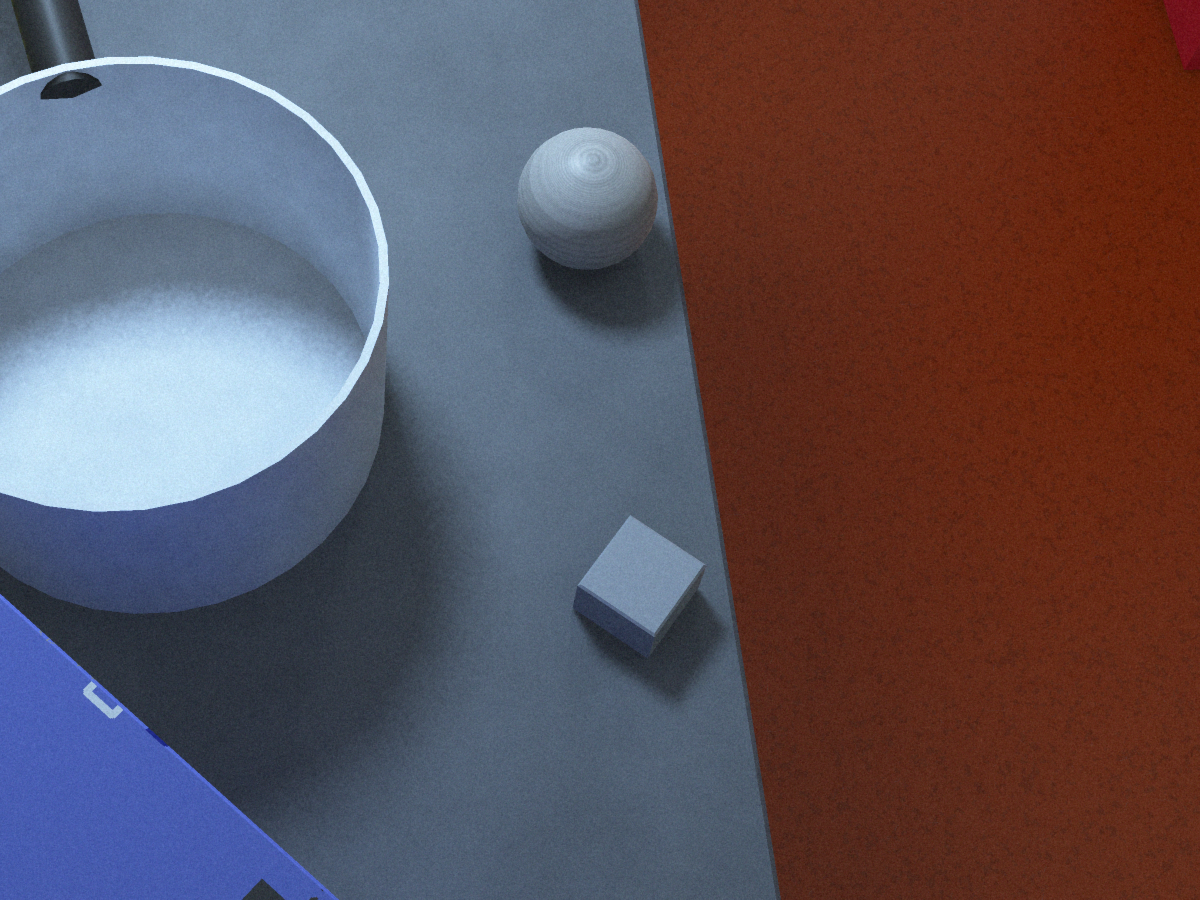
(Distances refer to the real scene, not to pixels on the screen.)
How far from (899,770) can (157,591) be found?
990mm

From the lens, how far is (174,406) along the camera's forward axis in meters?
0.719

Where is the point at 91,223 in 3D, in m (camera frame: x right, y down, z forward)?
(-0.193, -0.086, 0.748)

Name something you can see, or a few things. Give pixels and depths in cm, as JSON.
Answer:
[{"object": "block", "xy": [638, 586], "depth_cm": 68.4}]

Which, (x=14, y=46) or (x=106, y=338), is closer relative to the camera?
(x=106, y=338)

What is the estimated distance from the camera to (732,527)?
64.35 inches

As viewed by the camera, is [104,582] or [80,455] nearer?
[104,582]

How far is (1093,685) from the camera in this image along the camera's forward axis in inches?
63.10

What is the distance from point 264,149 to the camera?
0.702 m

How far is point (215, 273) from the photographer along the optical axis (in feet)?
2.441

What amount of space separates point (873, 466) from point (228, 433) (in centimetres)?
102.3

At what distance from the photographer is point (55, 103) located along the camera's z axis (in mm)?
681

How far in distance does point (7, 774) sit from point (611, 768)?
33.0 centimetres

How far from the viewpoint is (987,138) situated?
1.827 metres

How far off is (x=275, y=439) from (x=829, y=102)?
3.947 feet

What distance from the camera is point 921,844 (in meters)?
1.533

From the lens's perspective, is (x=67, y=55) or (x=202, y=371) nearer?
(x=67, y=55)

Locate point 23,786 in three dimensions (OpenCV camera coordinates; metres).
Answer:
(-0.109, 0.064, 0.374)
